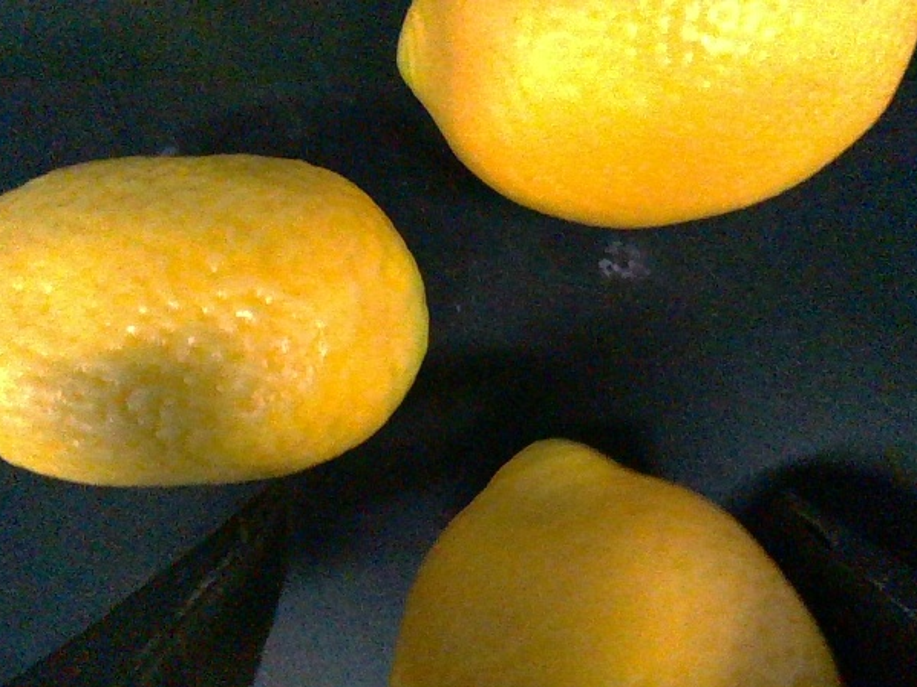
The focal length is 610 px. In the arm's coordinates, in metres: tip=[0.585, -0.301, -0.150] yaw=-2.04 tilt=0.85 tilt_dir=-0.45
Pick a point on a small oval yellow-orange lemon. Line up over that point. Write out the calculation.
Small oval yellow-orange lemon: pixel (600, 612)
Going straight down, the gripper lands at: (525, 511)
Error right in the image ≈ 0.006 m
Error up in the image ≈ -0.014 m
Image right, in the arm's axes = (cos(yaw), sin(yaw)) = (cos(-2.04), sin(-2.04)) = (-0.452, -0.892)
Image up, in the arm's axes = (-sin(yaw), cos(yaw)) = (0.892, -0.452)
Move = error right × image right + error up × image up = 0.006 × (-0.452, -0.892) + (-0.014) × (0.892, -0.452) = (-0.015, 0.001) m
Goal = tip + move = (0.585, -0.301) + (-0.015, 0.001) = (0.570, -0.300) m
Length of the move = √((-0.015)² + 0.001²) = 0.015 m
Already lined up (within 0.02 m)? 0.015 < 0.02, so yes
